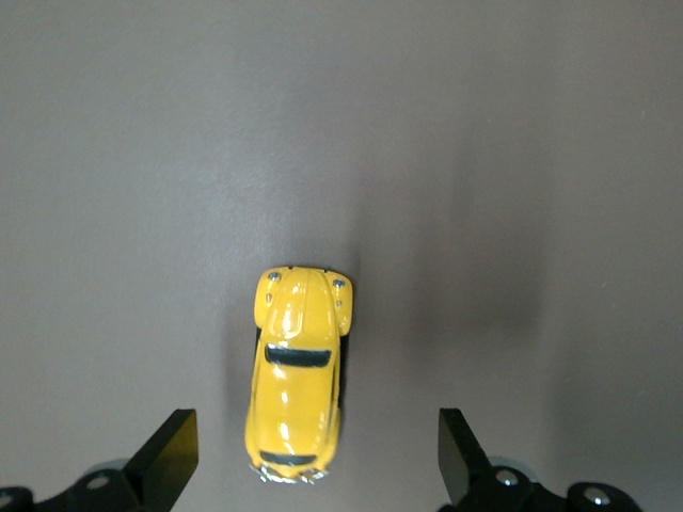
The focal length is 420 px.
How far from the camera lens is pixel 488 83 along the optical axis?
210 millimetres

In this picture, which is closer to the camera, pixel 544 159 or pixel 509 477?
pixel 509 477

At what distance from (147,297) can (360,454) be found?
0.14 meters

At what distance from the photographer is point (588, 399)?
0.22 meters

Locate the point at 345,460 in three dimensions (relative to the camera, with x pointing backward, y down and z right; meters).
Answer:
(-0.221, 0.107, 0.000)

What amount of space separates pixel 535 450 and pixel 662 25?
0.764 ft

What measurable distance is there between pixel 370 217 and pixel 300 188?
0.04 meters

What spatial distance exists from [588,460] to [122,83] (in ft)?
1.03

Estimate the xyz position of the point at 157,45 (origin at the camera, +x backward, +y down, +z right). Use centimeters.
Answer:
(-20.2, -10.6, -9.2)

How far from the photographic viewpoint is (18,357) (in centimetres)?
21.0

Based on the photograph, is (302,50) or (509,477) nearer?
(509,477)

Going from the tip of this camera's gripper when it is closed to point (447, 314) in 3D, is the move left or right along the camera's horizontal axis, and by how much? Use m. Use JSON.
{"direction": "right", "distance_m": 0.064}

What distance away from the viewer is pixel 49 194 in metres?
0.20

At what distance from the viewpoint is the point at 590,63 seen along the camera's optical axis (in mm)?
211

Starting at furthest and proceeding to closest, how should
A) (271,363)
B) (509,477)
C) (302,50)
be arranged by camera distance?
(302,50) → (271,363) → (509,477)

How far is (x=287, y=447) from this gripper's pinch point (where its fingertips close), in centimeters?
3.6

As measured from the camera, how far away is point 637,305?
0.22m

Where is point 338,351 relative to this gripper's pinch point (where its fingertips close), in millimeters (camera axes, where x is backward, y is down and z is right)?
(-34, -19, 7)

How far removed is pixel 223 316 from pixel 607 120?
0.22 m

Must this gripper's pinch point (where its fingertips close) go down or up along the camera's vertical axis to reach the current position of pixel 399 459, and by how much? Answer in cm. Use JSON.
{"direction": "down", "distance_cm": 4.5}

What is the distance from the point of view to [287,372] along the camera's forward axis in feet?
0.61

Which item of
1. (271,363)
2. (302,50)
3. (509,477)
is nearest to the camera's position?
(509,477)

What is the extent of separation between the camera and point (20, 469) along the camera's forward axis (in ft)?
0.70

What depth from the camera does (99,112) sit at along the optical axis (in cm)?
20.3

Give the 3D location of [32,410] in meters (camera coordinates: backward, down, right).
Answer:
(-0.212, 0.077, -0.161)

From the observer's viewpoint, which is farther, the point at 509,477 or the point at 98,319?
the point at 98,319

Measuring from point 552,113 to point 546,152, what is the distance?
20 millimetres
